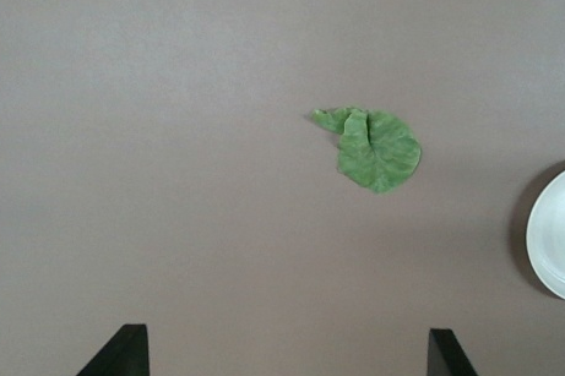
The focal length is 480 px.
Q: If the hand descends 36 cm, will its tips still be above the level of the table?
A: Yes.
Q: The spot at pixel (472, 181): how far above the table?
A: 0.0 cm.
